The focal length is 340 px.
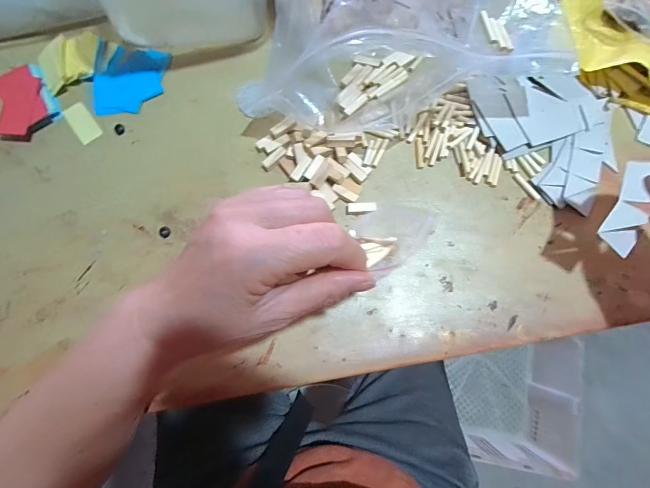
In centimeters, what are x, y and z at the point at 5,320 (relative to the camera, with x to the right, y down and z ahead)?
(-26.8, 6.4, 28.9)

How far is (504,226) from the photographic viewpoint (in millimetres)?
312

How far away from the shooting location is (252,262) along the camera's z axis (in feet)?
0.516

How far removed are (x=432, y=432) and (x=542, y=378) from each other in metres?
0.652

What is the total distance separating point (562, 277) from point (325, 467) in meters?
0.295

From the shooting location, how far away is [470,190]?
318mm

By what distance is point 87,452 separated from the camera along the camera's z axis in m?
0.208

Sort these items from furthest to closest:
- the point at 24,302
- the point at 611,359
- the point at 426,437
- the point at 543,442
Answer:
the point at 611,359 → the point at 543,442 → the point at 426,437 → the point at 24,302

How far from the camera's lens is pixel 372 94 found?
1.094 ft

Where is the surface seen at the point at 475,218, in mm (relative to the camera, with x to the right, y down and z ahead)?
(137, -23, 313)

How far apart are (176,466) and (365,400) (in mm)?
268

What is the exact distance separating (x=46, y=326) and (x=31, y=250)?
68 mm

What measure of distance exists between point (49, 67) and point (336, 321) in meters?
0.378

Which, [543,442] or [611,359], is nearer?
[543,442]

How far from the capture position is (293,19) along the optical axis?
33.2cm

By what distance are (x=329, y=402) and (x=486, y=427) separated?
25.63 inches

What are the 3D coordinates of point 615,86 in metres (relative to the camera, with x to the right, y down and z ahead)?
(0.286, -0.154, 0.338)

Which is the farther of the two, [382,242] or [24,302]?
[24,302]

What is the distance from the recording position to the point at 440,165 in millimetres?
323

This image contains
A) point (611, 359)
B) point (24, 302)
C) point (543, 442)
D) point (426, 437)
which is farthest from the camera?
point (611, 359)

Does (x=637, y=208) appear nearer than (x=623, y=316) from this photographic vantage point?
Yes

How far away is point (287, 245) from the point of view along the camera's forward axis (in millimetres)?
162

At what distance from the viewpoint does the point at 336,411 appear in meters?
0.525
